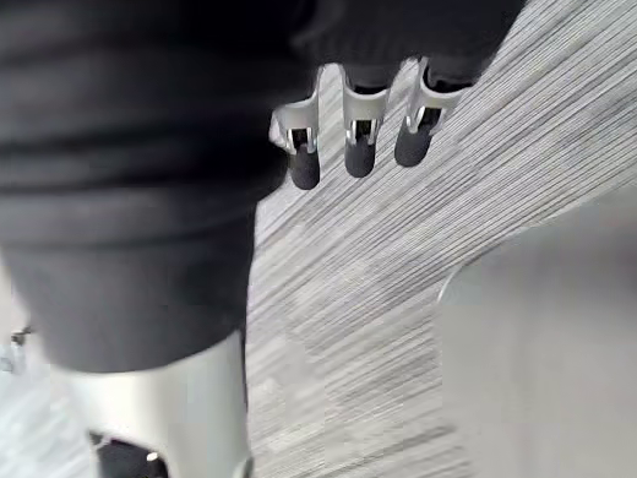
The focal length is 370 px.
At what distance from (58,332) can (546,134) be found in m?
0.566

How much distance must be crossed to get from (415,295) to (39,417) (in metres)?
1.245

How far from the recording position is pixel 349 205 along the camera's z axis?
0.614m

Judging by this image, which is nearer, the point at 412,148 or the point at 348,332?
the point at 412,148

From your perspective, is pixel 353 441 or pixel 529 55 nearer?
pixel 529 55

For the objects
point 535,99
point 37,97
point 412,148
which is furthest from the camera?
point 535,99

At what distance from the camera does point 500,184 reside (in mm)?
512

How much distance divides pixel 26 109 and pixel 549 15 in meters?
0.614

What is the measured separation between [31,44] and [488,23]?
70mm

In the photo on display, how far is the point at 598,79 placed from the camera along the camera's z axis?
1.525 feet

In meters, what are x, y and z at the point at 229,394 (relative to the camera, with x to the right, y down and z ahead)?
(-0.016, 0.028, 0.066)

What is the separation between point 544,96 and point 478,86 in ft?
0.270

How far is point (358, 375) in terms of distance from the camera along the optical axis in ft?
2.004

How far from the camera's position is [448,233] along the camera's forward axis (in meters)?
0.542

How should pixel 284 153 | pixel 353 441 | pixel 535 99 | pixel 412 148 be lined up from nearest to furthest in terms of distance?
1. pixel 284 153
2. pixel 412 148
3. pixel 535 99
4. pixel 353 441

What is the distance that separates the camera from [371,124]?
15.3 centimetres

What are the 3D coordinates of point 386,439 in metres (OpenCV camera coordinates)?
(0.111, 0.328, 0.590)

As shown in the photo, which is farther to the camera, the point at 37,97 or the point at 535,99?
the point at 535,99

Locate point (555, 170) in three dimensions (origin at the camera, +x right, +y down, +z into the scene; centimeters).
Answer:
(30.2, -8.6, 48.3)

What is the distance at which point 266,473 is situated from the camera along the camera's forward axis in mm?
707

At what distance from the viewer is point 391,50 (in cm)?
7.0

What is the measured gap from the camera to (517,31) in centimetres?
50.6

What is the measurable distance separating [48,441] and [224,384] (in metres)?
1.440
